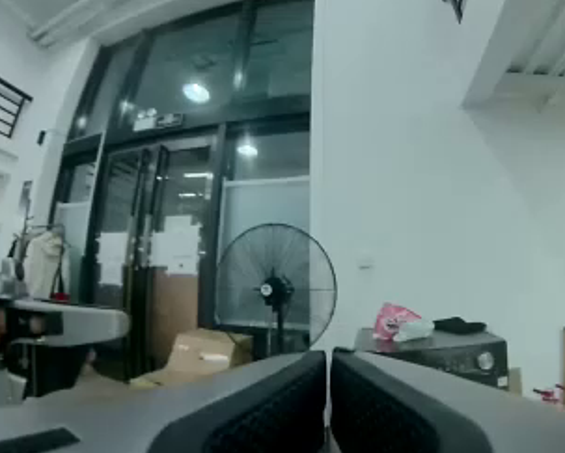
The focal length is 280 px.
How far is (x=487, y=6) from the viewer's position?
100.9cm

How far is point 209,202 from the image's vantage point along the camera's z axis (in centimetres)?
248.8

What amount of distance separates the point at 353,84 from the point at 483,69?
984 mm

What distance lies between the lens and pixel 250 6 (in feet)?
9.514

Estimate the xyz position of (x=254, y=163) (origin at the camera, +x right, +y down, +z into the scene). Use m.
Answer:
(-0.265, -0.580, 2.568)

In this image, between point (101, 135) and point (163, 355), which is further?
point (101, 135)

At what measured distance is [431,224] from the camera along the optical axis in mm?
1670

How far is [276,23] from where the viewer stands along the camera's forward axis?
9.311 feet

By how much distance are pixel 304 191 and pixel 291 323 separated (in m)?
1.052

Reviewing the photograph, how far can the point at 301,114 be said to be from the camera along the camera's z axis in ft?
7.697

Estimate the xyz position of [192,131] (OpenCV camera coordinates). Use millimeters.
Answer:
(-904, -924, 2689)

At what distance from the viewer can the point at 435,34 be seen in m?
1.861

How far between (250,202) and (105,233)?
170.4cm

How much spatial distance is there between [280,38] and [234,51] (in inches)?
21.28

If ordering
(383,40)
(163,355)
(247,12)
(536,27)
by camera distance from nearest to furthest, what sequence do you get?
(536,27) < (383,40) < (163,355) < (247,12)

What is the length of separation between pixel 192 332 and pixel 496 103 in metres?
2.869

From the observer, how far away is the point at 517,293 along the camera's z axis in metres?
1.427

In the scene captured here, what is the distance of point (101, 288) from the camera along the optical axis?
109.05 inches

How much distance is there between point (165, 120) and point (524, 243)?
337.0 centimetres

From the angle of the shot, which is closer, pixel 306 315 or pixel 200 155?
pixel 306 315

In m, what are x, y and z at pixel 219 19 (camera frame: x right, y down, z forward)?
(-0.905, -2.614, 3.098)

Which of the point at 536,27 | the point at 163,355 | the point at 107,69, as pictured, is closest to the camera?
the point at 536,27

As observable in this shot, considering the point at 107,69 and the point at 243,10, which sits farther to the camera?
the point at 107,69
